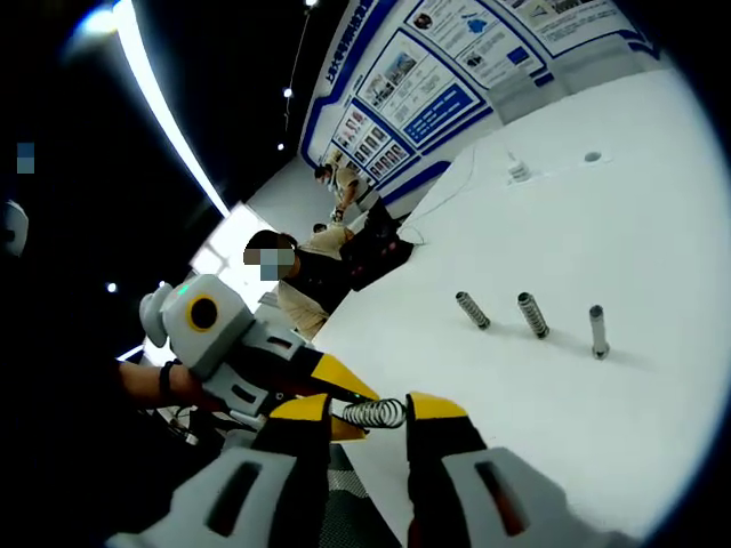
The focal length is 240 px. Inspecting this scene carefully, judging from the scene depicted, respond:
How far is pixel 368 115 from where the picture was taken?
2.483m

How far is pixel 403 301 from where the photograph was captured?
461 mm

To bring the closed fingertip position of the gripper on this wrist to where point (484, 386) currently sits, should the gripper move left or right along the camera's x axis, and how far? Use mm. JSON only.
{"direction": "right", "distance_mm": 110}

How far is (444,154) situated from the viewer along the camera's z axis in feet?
7.777

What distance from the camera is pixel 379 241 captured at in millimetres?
635

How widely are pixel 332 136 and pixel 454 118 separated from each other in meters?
2.087

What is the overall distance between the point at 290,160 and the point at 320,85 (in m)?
2.314

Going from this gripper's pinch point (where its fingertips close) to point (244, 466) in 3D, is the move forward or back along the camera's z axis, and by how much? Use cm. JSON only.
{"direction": "back", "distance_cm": 7.6}

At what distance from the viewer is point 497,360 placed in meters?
0.213

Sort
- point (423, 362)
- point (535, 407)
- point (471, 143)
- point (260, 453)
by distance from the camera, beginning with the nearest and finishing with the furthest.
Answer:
point (260, 453), point (535, 407), point (423, 362), point (471, 143)

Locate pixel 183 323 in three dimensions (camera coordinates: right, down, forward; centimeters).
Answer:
(-13.0, 2.8, 12.9)

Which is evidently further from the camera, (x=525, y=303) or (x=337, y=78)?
(x=337, y=78)

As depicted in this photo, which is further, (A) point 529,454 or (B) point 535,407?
(B) point 535,407

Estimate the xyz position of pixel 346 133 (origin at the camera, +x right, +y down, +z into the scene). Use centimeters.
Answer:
(-32.8, -218.6, 299.8)

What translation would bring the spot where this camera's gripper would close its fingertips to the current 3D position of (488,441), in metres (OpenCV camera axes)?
(0.098, 0.074, 0.030)

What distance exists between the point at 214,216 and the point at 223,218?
21.2 cm

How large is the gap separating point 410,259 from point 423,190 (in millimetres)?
2933

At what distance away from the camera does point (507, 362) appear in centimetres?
20.0

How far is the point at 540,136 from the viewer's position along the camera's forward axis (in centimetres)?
43.5

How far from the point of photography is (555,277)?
210 millimetres

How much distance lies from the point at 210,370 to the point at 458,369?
0.803ft

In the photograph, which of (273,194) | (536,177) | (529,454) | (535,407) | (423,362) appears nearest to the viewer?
(529,454)

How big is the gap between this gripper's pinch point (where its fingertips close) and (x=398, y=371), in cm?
21.4

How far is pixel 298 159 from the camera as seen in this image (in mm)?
4495

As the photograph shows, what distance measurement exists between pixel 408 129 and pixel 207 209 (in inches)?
146.73

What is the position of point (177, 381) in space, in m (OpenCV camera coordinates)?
(-0.205, 0.105, 0.180)

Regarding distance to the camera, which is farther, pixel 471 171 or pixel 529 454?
pixel 471 171
